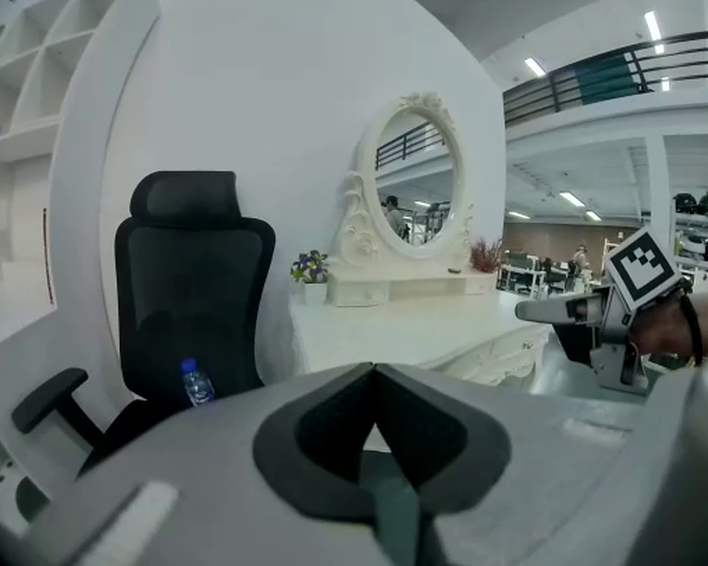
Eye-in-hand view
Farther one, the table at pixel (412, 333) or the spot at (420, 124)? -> The spot at (420, 124).
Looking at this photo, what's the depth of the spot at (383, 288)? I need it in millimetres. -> Roughly 645 millimeters.
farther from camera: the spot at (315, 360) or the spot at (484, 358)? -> The spot at (484, 358).
